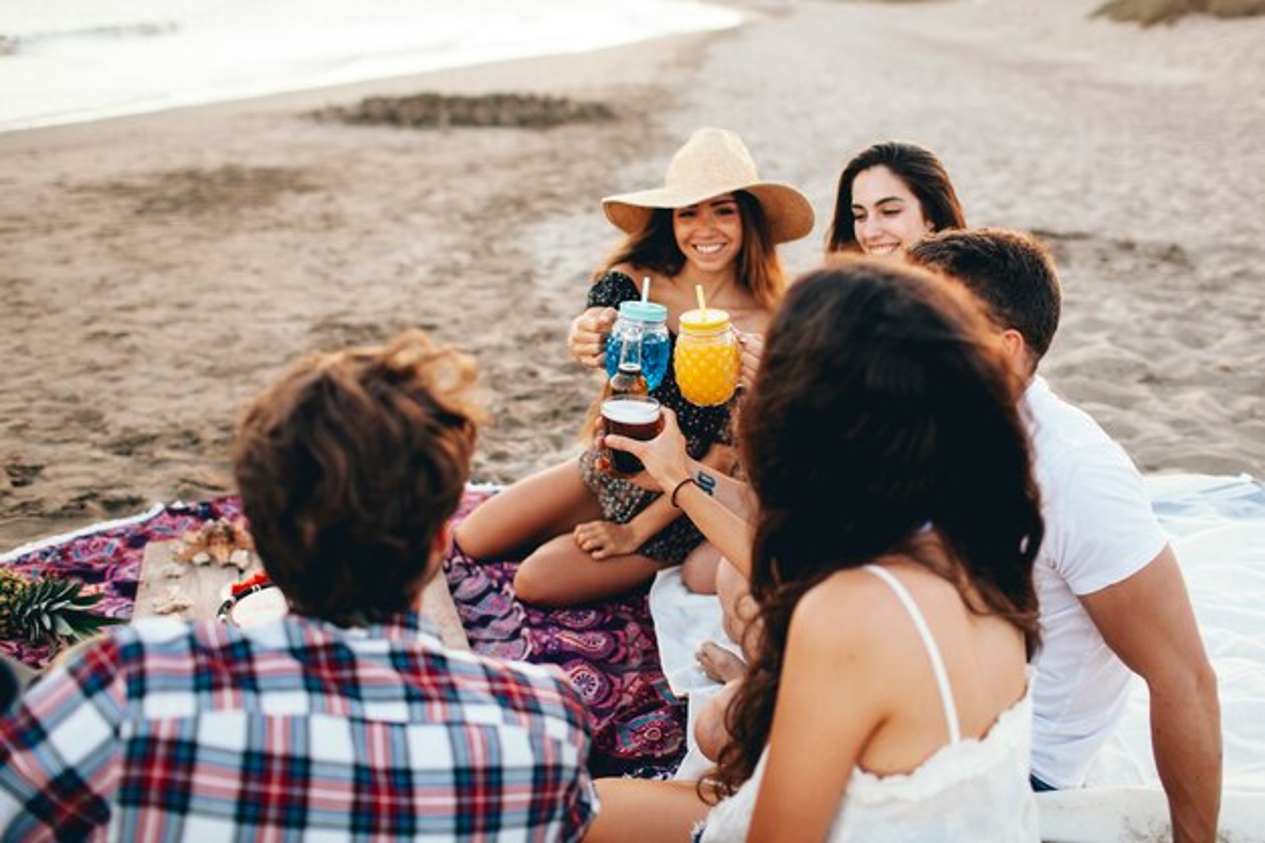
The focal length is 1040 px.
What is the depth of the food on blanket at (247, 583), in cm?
320.9
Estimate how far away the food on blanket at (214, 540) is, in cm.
369.1
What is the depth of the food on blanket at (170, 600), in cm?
339.5
